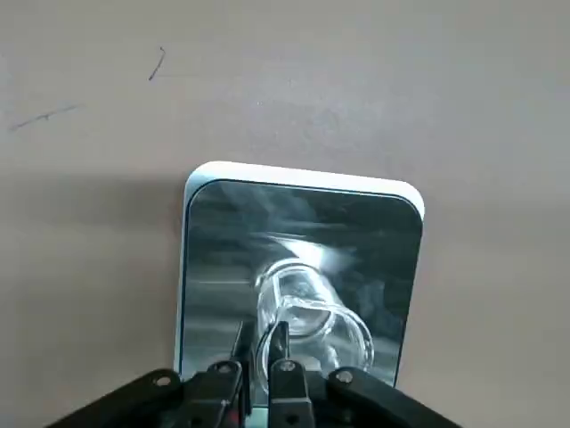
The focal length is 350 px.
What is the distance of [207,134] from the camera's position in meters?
0.21

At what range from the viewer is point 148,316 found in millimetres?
229

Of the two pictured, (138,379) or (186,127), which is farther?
(186,127)

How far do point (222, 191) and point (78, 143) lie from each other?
0.10 metres

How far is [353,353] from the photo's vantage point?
205 millimetres

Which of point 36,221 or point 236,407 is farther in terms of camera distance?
point 36,221

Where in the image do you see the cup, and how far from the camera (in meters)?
[307, 308], 0.197 meters

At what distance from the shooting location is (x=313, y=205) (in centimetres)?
19.5

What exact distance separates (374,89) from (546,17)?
0.384ft

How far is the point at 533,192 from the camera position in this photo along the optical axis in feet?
0.77

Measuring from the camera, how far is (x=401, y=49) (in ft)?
0.70

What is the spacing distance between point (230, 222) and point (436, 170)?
13.9 cm

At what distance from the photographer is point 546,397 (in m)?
0.26

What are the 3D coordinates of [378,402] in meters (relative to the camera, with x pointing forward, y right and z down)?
(0.090, 0.024, 0.049)

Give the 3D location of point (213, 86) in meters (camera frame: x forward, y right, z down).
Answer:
(0.209, -0.044, -0.079)

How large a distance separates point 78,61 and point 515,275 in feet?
1.04

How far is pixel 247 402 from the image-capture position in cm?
11.9
